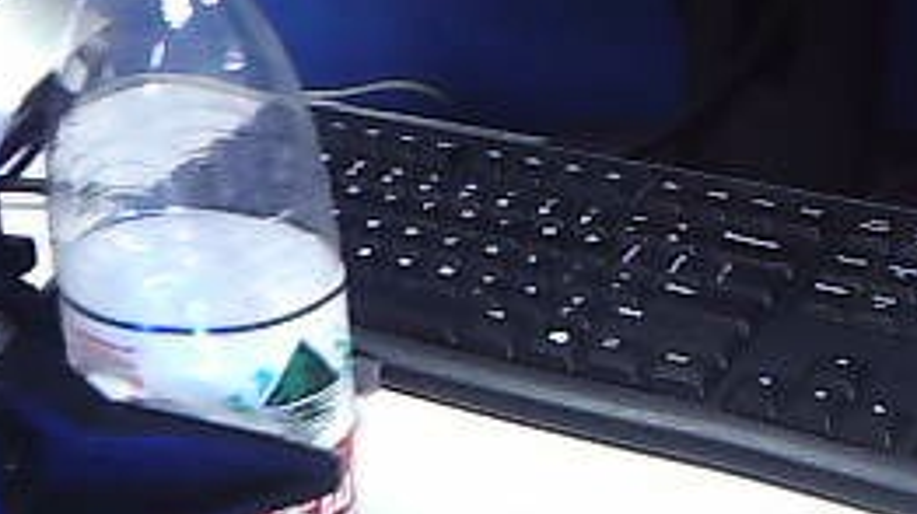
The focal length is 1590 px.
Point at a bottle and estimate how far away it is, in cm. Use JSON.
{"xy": [194, 236], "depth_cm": 34.4}
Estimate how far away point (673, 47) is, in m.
0.745
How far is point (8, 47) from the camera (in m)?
0.351
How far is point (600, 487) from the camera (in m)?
0.514
